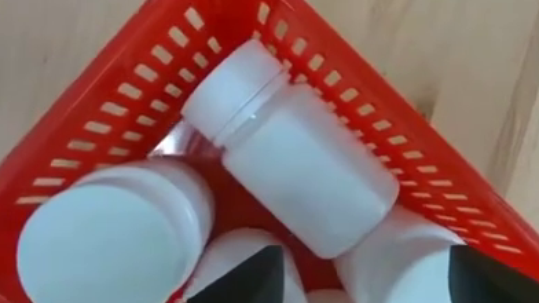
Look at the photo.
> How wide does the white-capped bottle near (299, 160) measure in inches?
1.3 inches
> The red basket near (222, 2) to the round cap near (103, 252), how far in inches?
3.0 inches
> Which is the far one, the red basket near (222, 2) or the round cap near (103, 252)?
the red basket
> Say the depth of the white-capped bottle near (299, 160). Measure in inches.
5.1 inches
